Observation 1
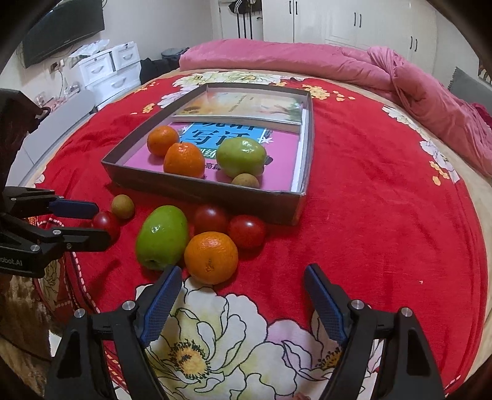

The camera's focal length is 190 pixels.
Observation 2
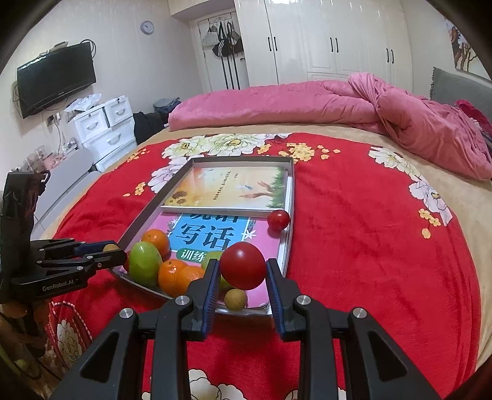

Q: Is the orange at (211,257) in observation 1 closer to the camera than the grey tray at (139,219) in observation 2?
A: yes
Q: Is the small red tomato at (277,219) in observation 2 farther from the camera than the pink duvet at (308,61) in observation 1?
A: no
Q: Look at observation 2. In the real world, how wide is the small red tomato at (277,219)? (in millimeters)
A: 29 mm
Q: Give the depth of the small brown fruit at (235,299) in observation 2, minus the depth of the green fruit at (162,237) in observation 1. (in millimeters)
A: 38 mm
